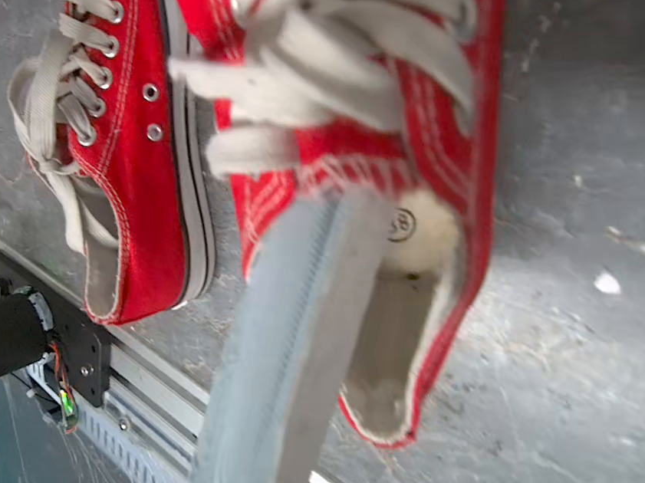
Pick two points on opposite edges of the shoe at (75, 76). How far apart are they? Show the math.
Physical size ≈ 8.4 cm
Edge pixels: (9, 85), (166, 65)
Size in pixels = √((166 − 9)² + (85 − 65)²) = 158 px
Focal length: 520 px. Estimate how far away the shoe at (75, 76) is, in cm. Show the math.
Distance = focal length × physical size / size in pixels = 520 × 8.4 / 158 = 27.6 cm
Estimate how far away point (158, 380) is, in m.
0.40
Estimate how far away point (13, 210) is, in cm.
49.2
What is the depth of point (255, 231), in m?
0.10
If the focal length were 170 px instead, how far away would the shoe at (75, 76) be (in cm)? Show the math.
Distance = focal length × physical size / size in pixels = 170 × 8.4 / 158 = 9.0 cm
